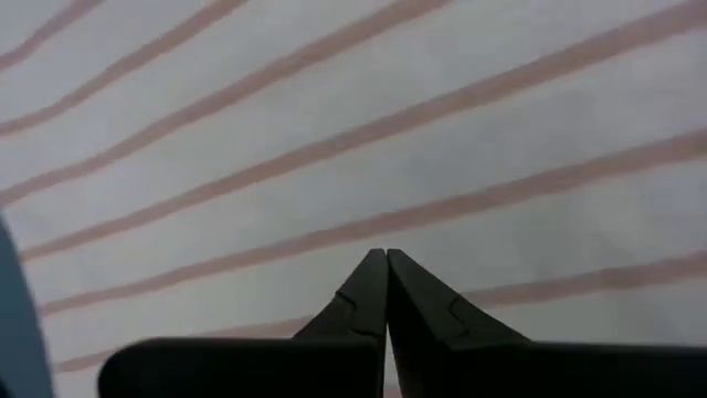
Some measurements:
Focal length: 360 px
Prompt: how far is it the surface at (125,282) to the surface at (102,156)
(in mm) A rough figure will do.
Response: 68

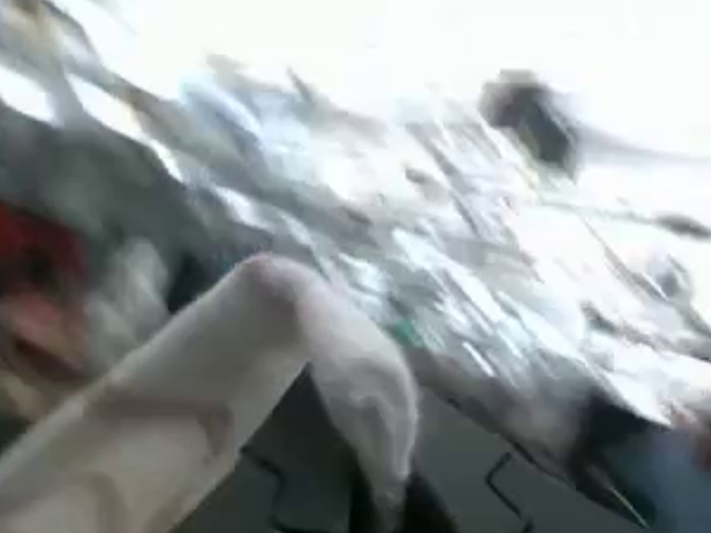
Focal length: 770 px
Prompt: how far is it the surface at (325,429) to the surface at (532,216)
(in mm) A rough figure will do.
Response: 3512

